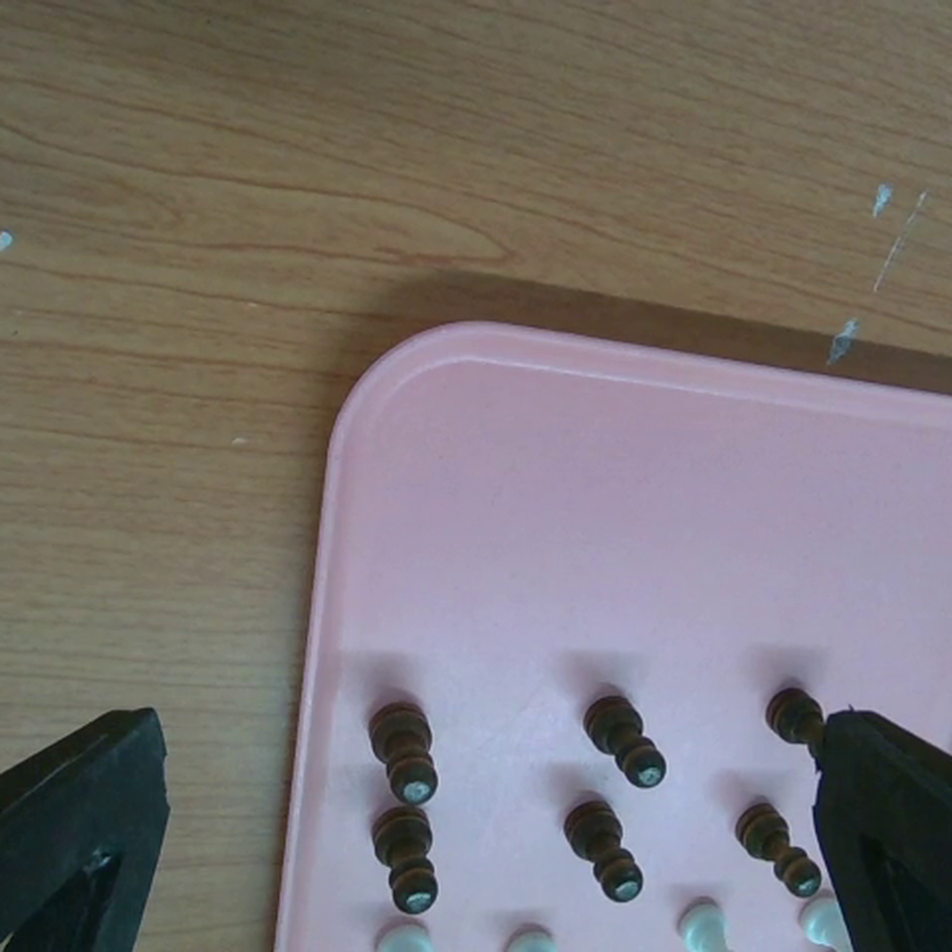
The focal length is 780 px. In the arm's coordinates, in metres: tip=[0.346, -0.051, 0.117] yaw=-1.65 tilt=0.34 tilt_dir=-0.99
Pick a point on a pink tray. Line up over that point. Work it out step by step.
Pink tray: at (566, 516)
Spot straight below the gripper: (380, 530)
Offset right in the picture ≈ 0.048 m
Offset up in the picture ≈ 0.000 m
Picture right, in the arm's axes = (cos(yaw), sin(yaw)) = (cos(-1.65), sin(-1.65)) = (-0.079, -0.997)
Picture up, in the arm's axes = (-sin(yaw), cos(yaw)) = (0.997, -0.079)
Move = offset right × picture right + offset up × picture up = 0.048 × (-0.079, -0.997) + 0.000 × (0.997, -0.079) = (-0.004, -0.048) m
Target = tip + move = (0.346, -0.051) + (-0.004, -0.048) = (0.342, -0.099) m
Length of the move = √((-0.004)² + (-0.048)²) = 0.048 m
Lined up before the move (within 0.02 m)? 0.048 ≥ 0.02, so no
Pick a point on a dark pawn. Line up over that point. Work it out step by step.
Dark pawn: at (594, 832)
Spot straight below the gripper: (380, 530)
Offset right in the picture ≈ 0.055 m
Offset up in the picture ≈ -0.091 m
Picture right, in the arm's axes = (cos(yaw), sin(yaw)) = (cos(-1.65), sin(-1.65)) = (-0.079, -0.997)
Picture up, in the arm's axes = (-sin(yaw), cos(yaw)) = (0.997, -0.079)
Move = offset right × picture right + offset up × picture up = 0.055 × (-0.079, -0.997) + (-0.091) × (0.997, -0.079) = (-0.095, -0.048) m
Target = tip + move = (0.346, -0.051) + (-0.095, -0.048) = (0.251, -0.099) m
Length of the move = √((-0.095)² + (-0.048)²) = 0.106 m
Lined up before the move (within 0.02 m)? 0.106 ≥ 0.02, so no
